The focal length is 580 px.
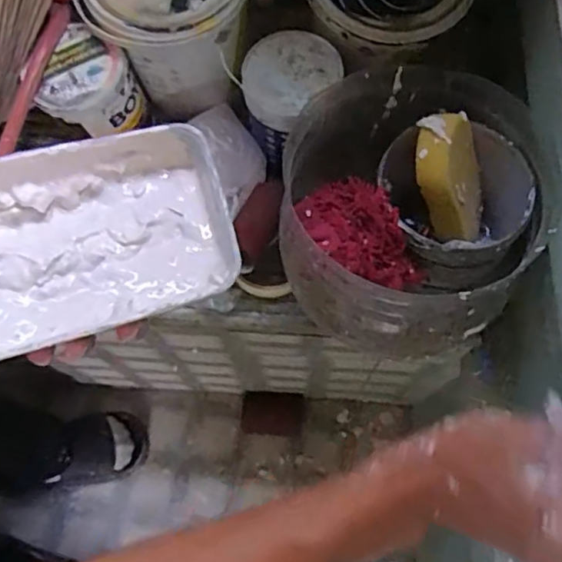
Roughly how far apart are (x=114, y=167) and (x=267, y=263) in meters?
0.308

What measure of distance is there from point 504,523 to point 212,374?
0.720m

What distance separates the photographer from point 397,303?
470 mm

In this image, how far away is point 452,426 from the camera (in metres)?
0.332

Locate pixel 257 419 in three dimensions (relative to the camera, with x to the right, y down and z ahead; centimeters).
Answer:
(-4.1, 25.3, 113.4)

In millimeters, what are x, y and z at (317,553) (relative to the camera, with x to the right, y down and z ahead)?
(20, 139, 323)

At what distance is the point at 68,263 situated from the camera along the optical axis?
1.152ft

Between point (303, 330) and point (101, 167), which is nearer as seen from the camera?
point (101, 167)

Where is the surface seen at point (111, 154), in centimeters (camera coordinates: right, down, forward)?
(-10.3, -7.7, 35.4)

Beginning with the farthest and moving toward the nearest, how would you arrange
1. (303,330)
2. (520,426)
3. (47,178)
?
(303,330) > (47,178) > (520,426)

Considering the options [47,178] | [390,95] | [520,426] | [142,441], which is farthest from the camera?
[142,441]

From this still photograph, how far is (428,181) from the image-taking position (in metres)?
0.513

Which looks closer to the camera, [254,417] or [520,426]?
[520,426]

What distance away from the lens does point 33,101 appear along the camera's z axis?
590 millimetres

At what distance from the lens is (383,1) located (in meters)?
0.528

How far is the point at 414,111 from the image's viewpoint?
58.1 cm

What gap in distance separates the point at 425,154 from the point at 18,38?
16.22 inches

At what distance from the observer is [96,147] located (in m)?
0.348

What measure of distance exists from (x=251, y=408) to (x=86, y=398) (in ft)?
0.969

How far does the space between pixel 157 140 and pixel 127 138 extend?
1.9cm

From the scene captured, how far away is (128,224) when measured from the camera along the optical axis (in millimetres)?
363

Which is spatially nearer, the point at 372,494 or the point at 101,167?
the point at 372,494

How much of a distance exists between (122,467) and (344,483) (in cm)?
85.8
